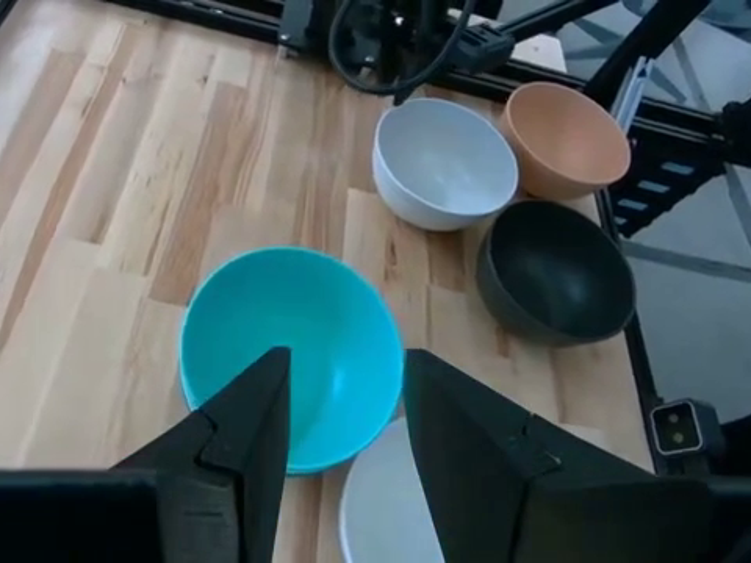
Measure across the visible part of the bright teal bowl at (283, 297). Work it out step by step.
Real span ≈ 15.2 cm
Opposite edges: (198, 289), (390, 418)
Apparent span = sqrt((390 - 198)^2 + (418 - 289)^2) = 231 px
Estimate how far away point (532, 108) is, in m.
0.60
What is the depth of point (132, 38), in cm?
59.1
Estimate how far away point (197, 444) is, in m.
0.07
